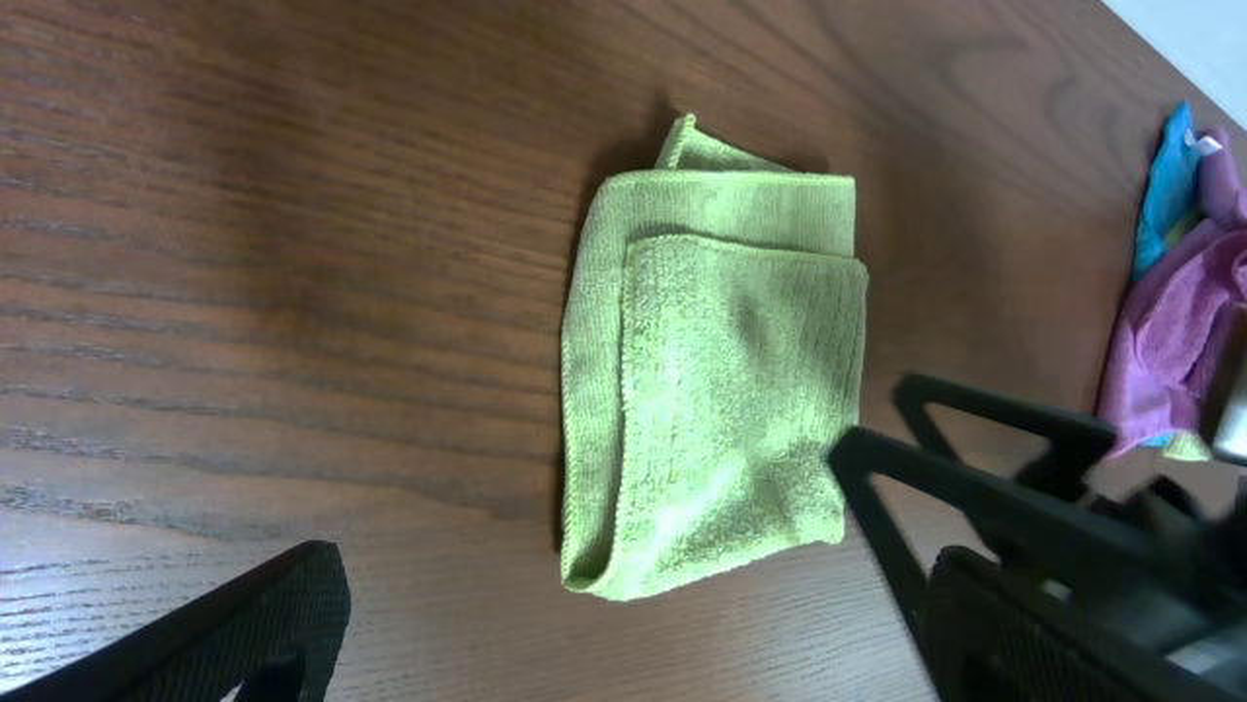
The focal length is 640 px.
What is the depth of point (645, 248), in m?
0.24
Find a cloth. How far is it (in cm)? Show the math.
Pixel: (716, 314)
Opposite edges: (703, 575), (720, 143)
Apparent size = √((720 − 703)² + (575 − 143)²) = 432 px
Physical size ≈ 18.3 cm
Depth = focal length × physical size / apparent size = 640 × 18.3 / 432 = 27.1 cm
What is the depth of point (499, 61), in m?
0.22
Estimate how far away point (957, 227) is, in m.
0.38
